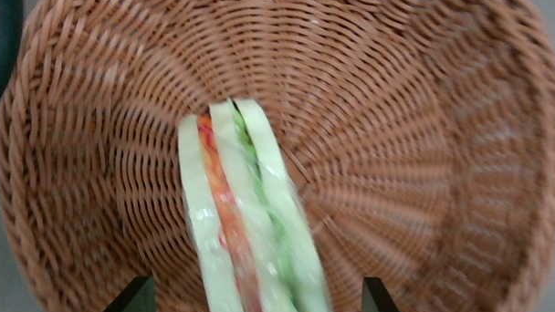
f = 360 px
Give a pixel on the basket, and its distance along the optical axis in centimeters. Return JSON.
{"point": [430, 130], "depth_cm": 21.3}
